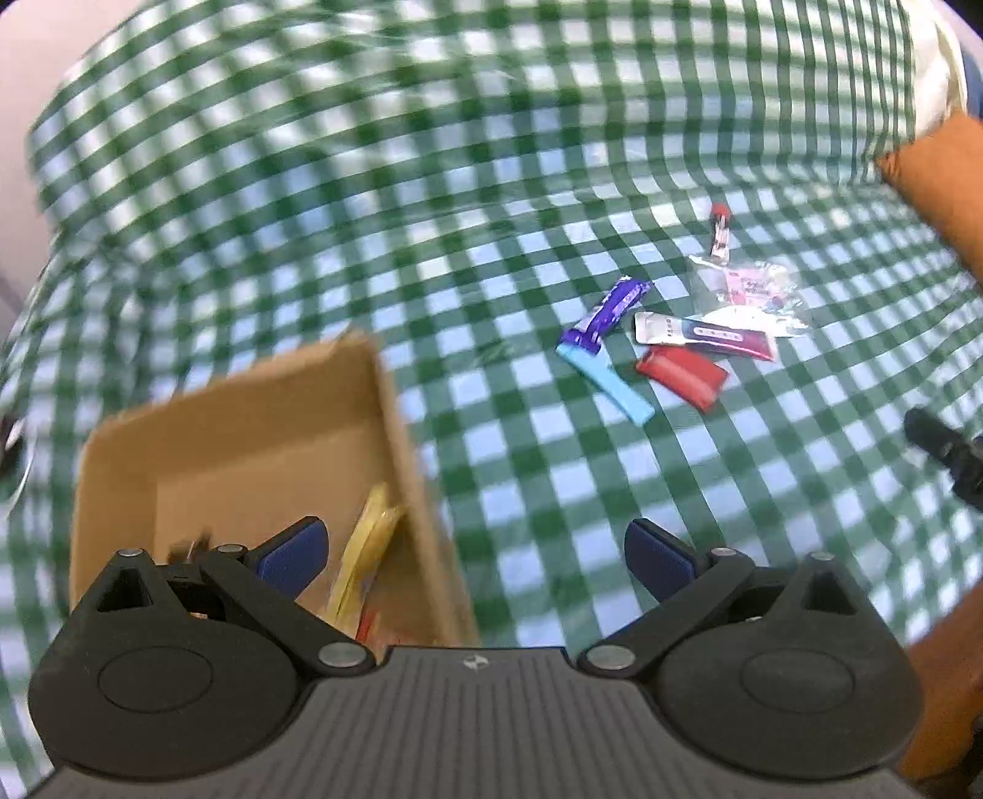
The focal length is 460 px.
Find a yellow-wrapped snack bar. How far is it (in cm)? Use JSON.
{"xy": [365, 560], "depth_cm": 29.8}
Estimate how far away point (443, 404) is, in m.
0.424
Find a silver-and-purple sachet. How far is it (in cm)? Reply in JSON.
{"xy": [704, 330], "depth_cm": 41.8}
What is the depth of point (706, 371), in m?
0.401
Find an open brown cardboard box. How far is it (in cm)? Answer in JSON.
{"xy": [393, 430], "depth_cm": 27.0}
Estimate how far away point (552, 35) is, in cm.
39.2
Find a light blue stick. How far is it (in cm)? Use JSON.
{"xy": [604, 383], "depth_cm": 40.9}
